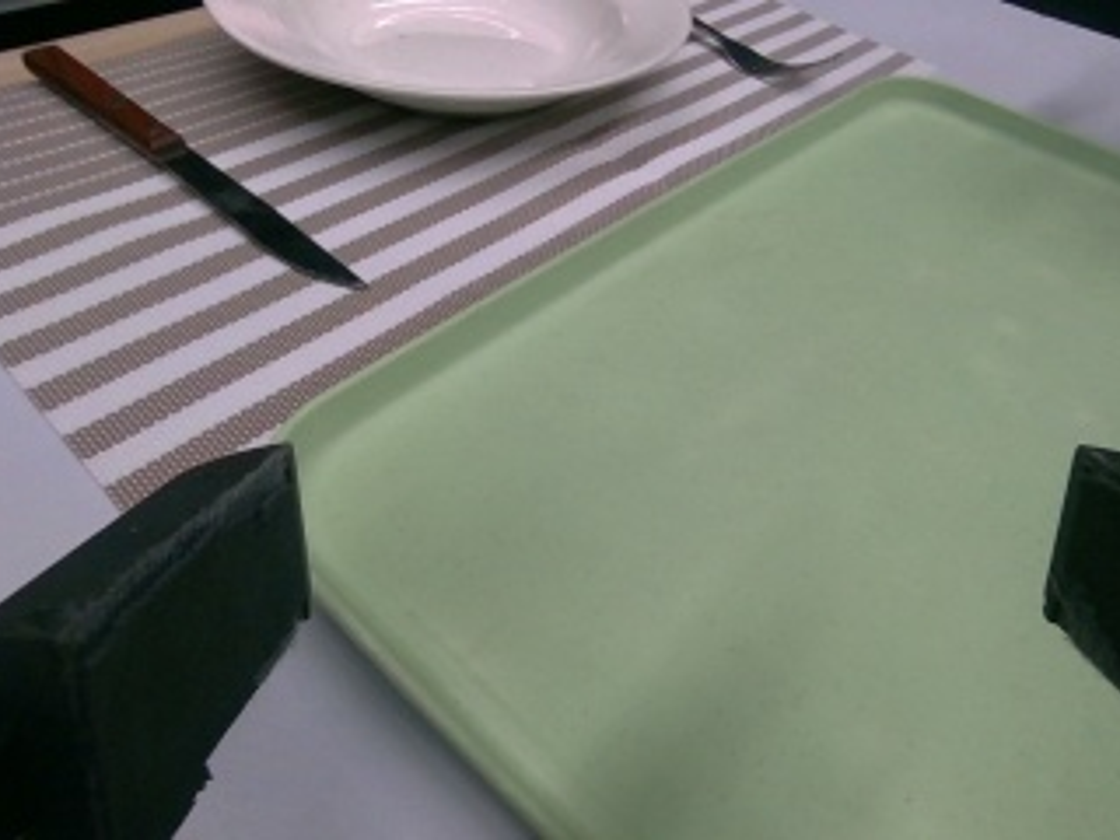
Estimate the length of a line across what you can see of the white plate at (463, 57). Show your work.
Physical size ≈ 15.6 cm
Opposite edges: (264, 56), (666, 56)
Size in pixels = 666 - 264 = 402 px
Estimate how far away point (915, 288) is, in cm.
27.9
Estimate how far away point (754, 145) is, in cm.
31.4
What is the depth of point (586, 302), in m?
0.26
